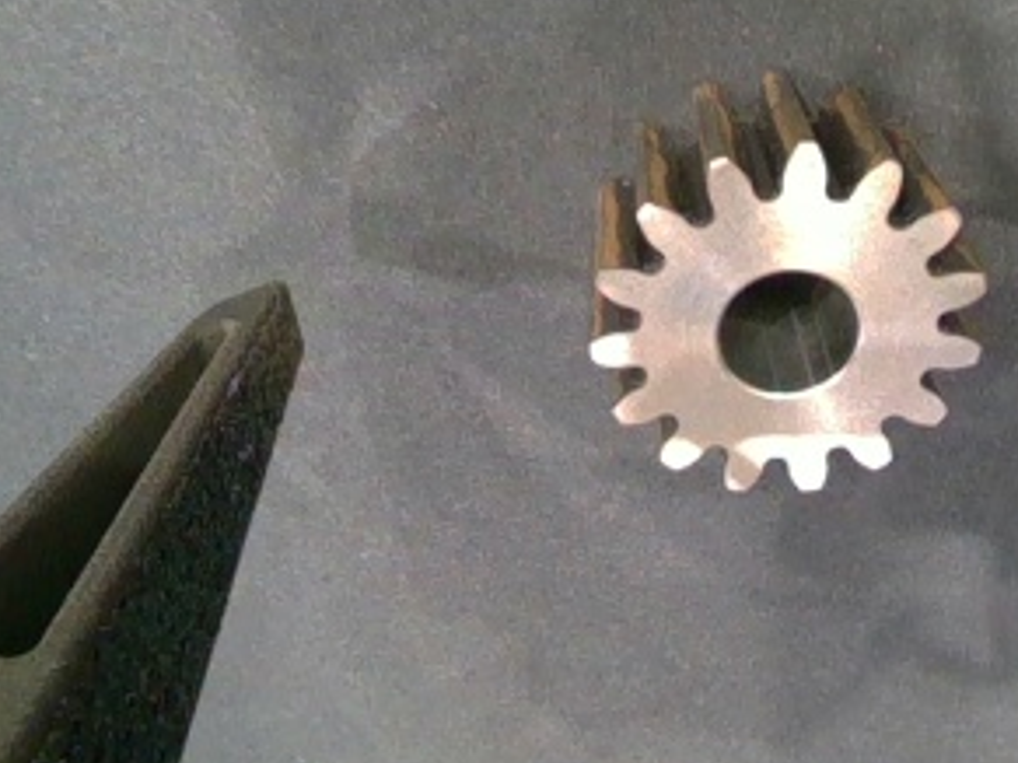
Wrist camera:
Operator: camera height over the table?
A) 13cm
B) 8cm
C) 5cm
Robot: A
